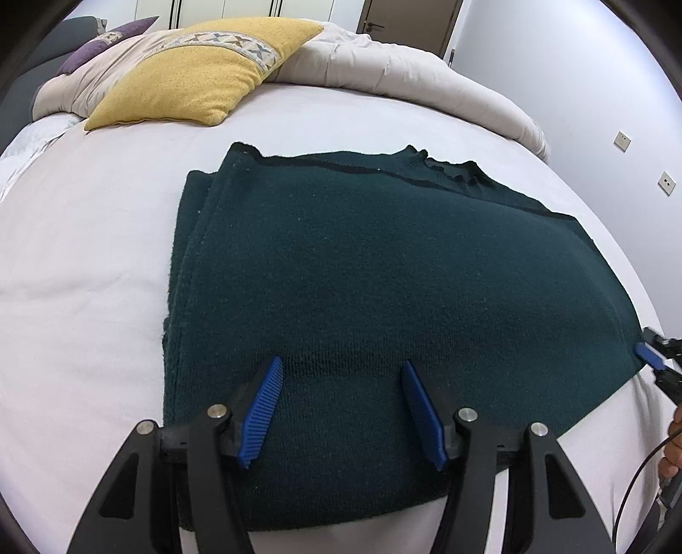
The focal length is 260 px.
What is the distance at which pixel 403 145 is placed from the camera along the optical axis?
1.036ft

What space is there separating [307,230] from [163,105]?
38.9 cm

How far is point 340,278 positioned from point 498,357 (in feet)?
0.321

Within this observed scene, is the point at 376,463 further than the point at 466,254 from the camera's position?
No

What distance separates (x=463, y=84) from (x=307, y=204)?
2.291 ft

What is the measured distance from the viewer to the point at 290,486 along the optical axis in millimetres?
83

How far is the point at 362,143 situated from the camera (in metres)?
0.293

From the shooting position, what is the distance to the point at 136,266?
130 millimetres

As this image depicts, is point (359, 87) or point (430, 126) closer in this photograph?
point (430, 126)

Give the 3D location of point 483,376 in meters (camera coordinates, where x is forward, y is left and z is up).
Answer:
(0.118, -0.073, -0.042)

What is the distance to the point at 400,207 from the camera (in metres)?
0.171

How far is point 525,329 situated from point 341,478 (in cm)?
13.7

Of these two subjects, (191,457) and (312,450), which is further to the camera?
(312,450)

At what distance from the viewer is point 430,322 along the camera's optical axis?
127 millimetres

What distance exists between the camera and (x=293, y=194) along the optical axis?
0.163 m

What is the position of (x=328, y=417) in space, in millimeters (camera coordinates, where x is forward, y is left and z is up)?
(102, 6, -52)

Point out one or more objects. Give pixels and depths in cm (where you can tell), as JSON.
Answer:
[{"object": "white bed sheet", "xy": [85, 264]}, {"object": "dark green knit sweater", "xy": [384, 290], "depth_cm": 13.3}, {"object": "yellow pillow", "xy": [200, 77]}, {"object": "bunched cream duvet", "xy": [405, 81], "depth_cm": 47.6}]

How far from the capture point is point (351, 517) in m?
0.079
